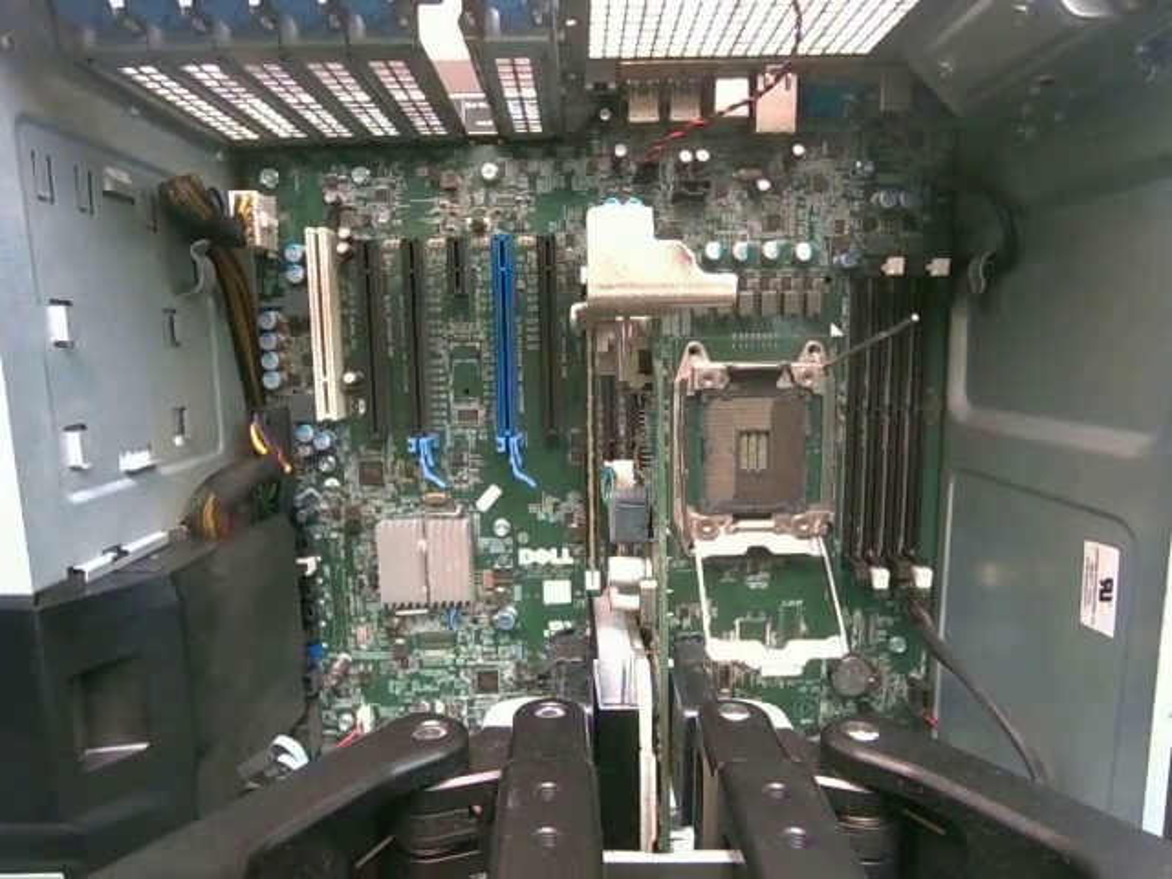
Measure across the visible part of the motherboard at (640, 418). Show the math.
Real span ≈ 30.5 cm
Edge pixels: (295, 441), (940, 399)
Span in pixels = √((940 − 295)² + (441 − 399)²) = 646 px
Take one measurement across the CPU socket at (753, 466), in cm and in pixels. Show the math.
Real span ≈ 8.6 cm
Edge pixels: (753, 363), (753, 546)
Span in pixels = 546 − 363 = 183 px
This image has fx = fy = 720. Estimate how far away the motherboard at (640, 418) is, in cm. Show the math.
Depth = focal length × real span / span in pixels = 720 × 30.5 / 646 = 34.0 cm
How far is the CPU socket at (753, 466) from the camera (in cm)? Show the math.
Depth = focal length × real span / span in pixels = 720 × 8.6 / 183 = 33.8 cm
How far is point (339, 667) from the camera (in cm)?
35.3
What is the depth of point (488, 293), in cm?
33.3
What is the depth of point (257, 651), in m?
0.284
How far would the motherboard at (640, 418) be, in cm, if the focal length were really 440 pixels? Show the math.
Depth = focal length × real span / span in pixels = 440 × 30.5 / 646 = 20.8 cm
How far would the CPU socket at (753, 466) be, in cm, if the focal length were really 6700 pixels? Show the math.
Depth = focal length × real span / span in pixels = 6700 × 8.6 / 183 = 314.9 cm
